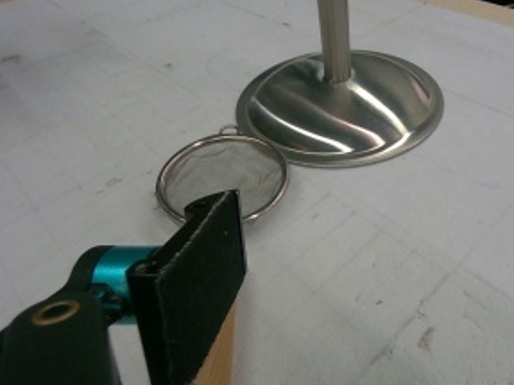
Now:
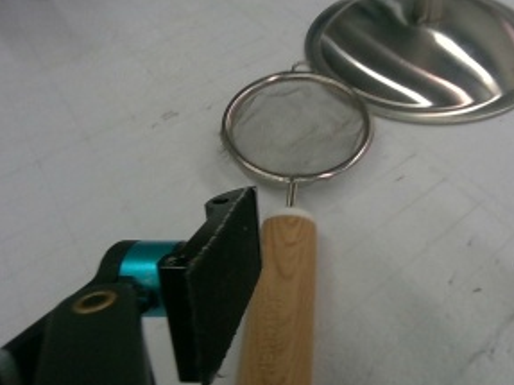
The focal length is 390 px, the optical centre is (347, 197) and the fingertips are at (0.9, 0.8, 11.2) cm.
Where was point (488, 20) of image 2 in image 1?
[395, 73]
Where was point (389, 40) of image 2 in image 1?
[311, 98]
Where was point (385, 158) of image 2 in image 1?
[303, 200]
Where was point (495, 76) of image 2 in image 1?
[403, 119]
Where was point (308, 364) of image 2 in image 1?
[228, 380]
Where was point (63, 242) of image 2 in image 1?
[11, 304]
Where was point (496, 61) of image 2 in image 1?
[404, 107]
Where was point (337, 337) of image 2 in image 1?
[258, 356]
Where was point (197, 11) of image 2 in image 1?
[141, 89]
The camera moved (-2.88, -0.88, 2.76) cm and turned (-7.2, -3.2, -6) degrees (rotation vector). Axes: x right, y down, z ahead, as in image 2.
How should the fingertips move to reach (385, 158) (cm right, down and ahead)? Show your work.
In image 1: (303, 200)
Lens distortion: small
With the camera's turn undone = (303, 200) rotated by (7.2, 3.2, 6) degrees = (327, 147)
Disparity in x = 327 - 385 = -58 px
Pixels from centre = 327 - 347 = -20 px
Depth = (focal length * move right - pixels from centre * move ahead) / disparity = (390 * (-2.88) - (-20) * 2.76) / (-58) = (-1123.2 - (-55.2)) / (-58) = -1068 / (-58) = 18.4 cm
Right of the camera = (x - centre x) * depth / focal length = (385 - 347) * 18.4 / 390 = 1.8 cm
Down from the camera = (y - centre y) * depth / focal length = (158 - 197) * 18.4 / 390 = -1.8 cm
Offset = (right, down, depth) - fingertips = (1.8, -1.8, 18.4) - (0.9, 0.8, 11.2) = (0.9, -2.6, 7.2) cm
Between the fingers? no
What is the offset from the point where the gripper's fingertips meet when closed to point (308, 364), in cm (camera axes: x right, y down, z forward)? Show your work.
In image 1: (228, 380)
Lens distortion: small
With the camera's turn undone = (228, 380) rotated by (7.2, 3.2, 6) degrees = (242, 310)
Disparity in x = 242 - 308 = -66 px
Pixels from centre = 242 - 347 = -105 px
Depth = (focal length * move right - pixels from centre * move ahead) / disparity = (390 * (-2.88) - (-105) * 2.76) / (-66) = (-1123.2 - (-289.8)) / (-66) = -833.4 / (-66) = 12.6 cm
Right of the camera = (x - centre x) * depth / focal length = (308 - 347) * 12.6 / 390 = -1.3 cm
Down from the camera = (y - centre y) * depth / focal length = (364 - 197) * 12.6 / 390 = 5.4 cm
Offset = (right, down, depth) - fingertips = (-1.3, 5.4, 12.6) - (0.9, 0.8, 11.2) = (-2.2, 4.6, 1.4) cm
Between the fingers? no
